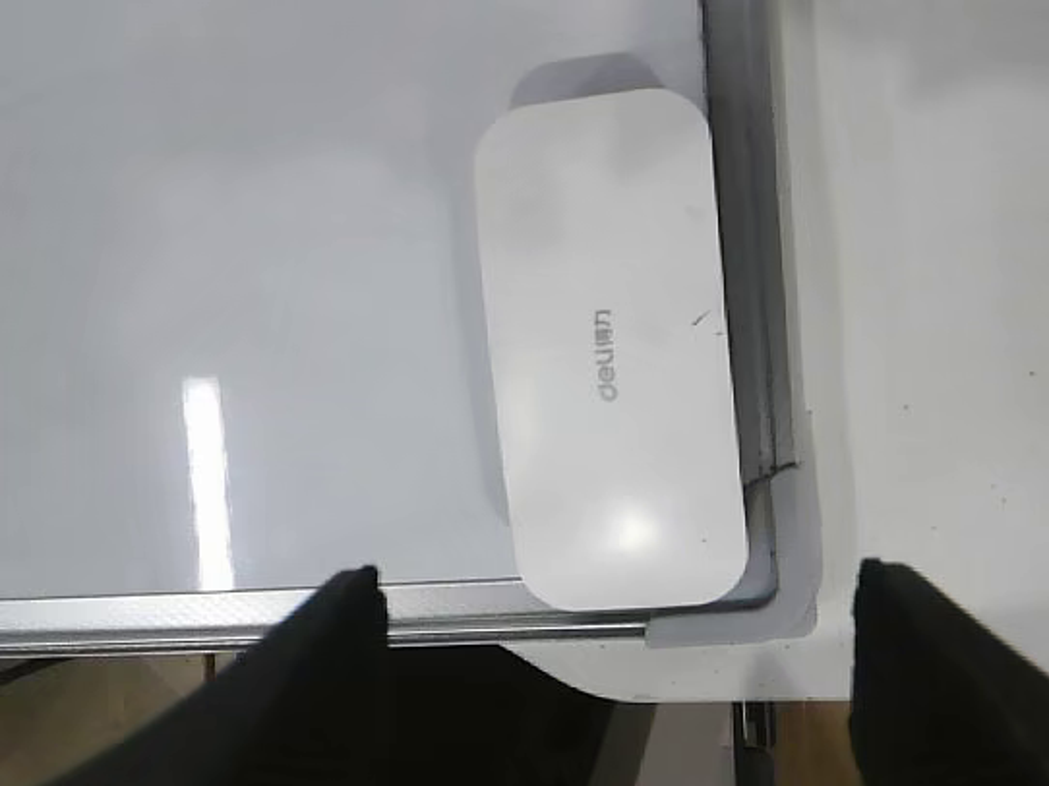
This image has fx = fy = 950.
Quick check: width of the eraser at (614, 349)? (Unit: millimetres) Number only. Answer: 61
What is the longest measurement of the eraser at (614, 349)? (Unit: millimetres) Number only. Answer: 151
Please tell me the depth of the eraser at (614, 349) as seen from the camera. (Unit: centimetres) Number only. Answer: 23.5
